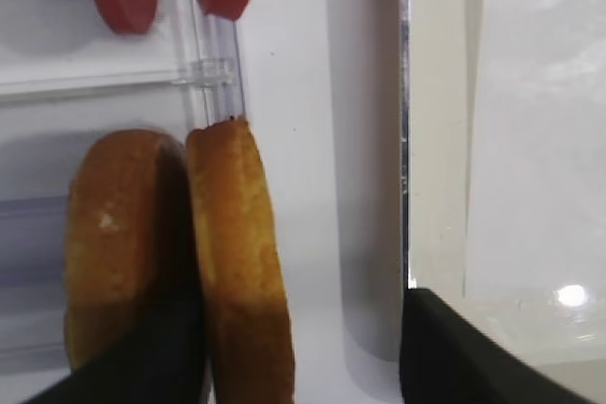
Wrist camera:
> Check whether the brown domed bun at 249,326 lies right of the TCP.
No
